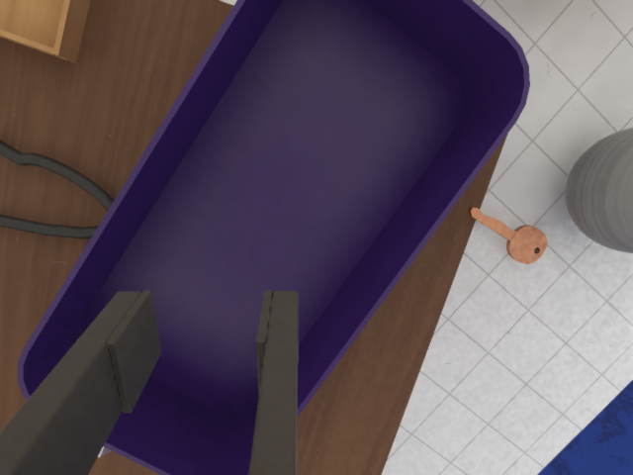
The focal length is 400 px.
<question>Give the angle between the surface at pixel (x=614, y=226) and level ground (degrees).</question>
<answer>approximately 63°</answer>
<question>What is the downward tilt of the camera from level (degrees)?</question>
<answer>approximately 78°</answer>
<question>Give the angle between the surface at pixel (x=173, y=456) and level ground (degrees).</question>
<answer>approximately 90°</answer>
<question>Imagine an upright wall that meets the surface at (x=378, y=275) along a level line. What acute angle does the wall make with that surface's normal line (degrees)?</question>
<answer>approximately 90°</answer>
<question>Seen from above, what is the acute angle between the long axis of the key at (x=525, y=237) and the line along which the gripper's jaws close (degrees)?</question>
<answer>approximately 30°</answer>
